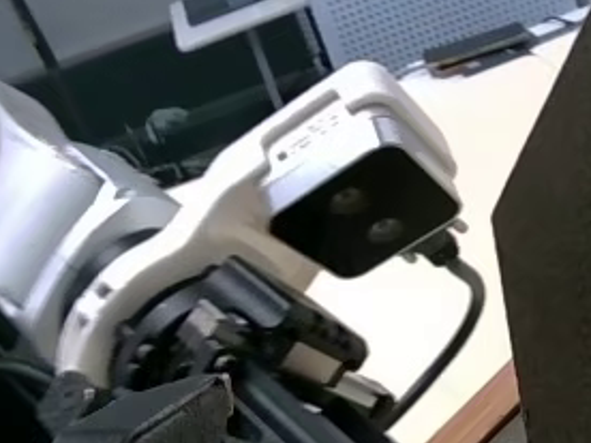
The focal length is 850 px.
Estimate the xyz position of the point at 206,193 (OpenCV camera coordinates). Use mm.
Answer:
(-20, -6, 207)

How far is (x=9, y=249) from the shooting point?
245 mm

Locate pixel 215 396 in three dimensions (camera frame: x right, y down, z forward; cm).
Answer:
(-0.9, 2.1, 10.0)

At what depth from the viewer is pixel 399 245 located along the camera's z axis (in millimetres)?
212

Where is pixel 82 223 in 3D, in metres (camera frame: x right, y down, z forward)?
(-0.056, 0.001, 0.240)

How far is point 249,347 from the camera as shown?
18.5cm

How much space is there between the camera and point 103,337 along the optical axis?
207 millimetres

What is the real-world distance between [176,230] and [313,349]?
4.3cm

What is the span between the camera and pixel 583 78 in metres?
0.11

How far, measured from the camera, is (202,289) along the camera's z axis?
0.647 ft

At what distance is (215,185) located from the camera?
0.21 metres

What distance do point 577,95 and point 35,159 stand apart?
0.18 meters

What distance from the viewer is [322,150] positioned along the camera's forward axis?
201 mm

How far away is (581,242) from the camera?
0.11 metres
